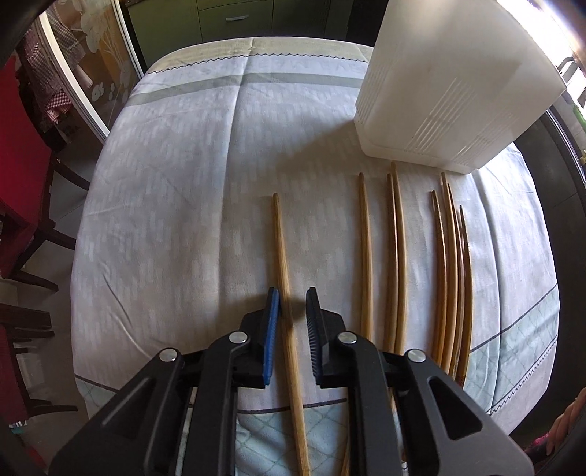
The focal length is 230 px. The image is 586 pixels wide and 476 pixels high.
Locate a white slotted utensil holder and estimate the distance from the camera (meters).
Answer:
(440, 91), 0.088 meters

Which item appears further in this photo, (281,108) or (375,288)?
(281,108)

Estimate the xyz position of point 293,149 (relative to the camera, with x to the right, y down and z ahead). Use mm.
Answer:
(2, -69, 161)

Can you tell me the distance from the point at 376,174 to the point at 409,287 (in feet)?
0.288

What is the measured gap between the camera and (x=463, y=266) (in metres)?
0.141

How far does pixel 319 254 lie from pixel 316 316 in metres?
0.053

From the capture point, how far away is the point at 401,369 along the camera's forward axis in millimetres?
63

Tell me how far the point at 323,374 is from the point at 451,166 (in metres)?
0.201

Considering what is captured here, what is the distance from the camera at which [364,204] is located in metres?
0.148

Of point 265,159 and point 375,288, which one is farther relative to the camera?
point 265,159

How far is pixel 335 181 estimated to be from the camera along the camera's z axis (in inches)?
6.11

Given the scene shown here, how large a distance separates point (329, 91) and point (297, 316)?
20.6cm

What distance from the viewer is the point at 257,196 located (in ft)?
0.484

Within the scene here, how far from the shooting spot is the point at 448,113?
0.103 m

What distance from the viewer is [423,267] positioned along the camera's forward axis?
0.141 metres

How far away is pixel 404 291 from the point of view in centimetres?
13.1

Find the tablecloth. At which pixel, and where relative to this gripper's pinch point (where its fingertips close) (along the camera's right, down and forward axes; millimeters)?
(182, 182), offset (-79, -76, 17)

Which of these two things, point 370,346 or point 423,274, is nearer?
point 370,346

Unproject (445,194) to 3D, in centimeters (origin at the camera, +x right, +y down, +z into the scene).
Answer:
(13.3, -3.9, 15.9)
